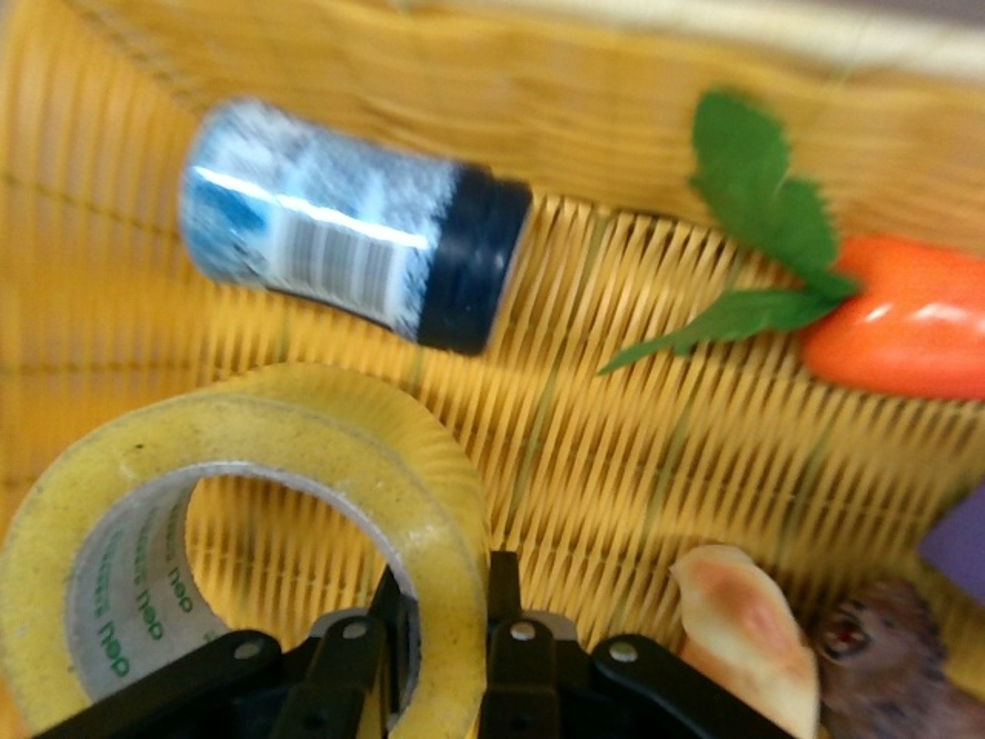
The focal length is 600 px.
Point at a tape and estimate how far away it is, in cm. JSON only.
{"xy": [308, 461], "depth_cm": 12.1}
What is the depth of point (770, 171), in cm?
13.7
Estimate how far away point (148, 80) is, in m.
0.15
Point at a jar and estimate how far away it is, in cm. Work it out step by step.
Pixel: (356, 233)
Endpoints: (182, 172), (511, 275)
Size in the image = sqrt((511 - 182)^2 + (275 - 172)^2) = 345 px
True size ≈ 7.9 cm
Depth = focal length * true size / size in the image = 600 * 7.9 / 345 = 13.7 cm
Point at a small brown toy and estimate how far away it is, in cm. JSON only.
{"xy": [878, 655], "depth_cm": 16.9}
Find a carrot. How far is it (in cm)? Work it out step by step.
Pixel: (901, 331)
Endpoints: (889, 393), (904, 241)
Size in the image = sqrt((904 - 889)^2 + (393 - 241)^2) = 153 px
True size ≈ 3.9 cm
Depth = focal length * true size / size in the image = 600 * 3.9 / 153 = 15.3 cm
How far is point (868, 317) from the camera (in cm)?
14.6
